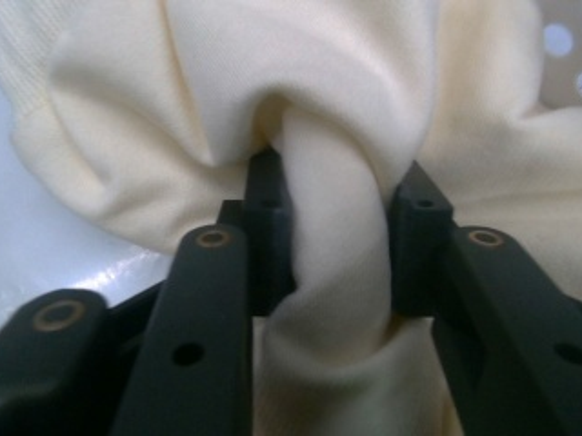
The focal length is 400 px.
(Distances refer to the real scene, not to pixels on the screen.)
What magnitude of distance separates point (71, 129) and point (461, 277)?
0.103m

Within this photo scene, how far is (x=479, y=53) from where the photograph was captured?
0.108 metres

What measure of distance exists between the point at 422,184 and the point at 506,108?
0.126 ft

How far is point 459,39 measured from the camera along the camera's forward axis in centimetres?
10.9

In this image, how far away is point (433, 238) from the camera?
8.3 cm

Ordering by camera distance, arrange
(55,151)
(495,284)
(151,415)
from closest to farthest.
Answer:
(151,415)
(495,284)
(55,151)

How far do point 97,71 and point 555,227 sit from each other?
128 mm

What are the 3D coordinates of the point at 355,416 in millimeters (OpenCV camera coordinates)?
(14, 44, 87)

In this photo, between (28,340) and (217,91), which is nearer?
(28,340)

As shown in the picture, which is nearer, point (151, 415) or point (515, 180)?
point (151, 415)

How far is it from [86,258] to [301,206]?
0.252ft

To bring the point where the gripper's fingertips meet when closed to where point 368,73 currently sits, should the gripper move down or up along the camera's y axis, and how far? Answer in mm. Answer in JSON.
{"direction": "up", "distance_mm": 28}

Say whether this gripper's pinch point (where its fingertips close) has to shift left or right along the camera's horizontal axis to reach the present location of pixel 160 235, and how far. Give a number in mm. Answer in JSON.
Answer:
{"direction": "left", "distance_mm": 43}

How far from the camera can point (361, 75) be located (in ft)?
0.285

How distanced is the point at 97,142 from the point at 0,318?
6.7cm

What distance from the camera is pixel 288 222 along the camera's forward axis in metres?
0.084

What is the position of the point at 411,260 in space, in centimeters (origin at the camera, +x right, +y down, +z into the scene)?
(2.6, 0.9, 8.5)

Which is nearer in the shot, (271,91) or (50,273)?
(271,91)

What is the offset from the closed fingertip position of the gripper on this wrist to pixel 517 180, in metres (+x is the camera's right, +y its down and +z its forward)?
(0.055, -0.006, 0.000)

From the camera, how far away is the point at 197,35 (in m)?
0.090

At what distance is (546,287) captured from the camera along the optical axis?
0.065m

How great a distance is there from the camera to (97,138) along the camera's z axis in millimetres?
106

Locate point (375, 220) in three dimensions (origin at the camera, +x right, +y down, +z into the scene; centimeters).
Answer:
(1.9, 0.1, 8.8)

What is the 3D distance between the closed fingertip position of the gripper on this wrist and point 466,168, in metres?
0.043

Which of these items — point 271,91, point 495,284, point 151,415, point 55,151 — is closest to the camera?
point 151,415

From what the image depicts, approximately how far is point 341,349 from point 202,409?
4.8cm

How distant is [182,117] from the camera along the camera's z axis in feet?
0.330
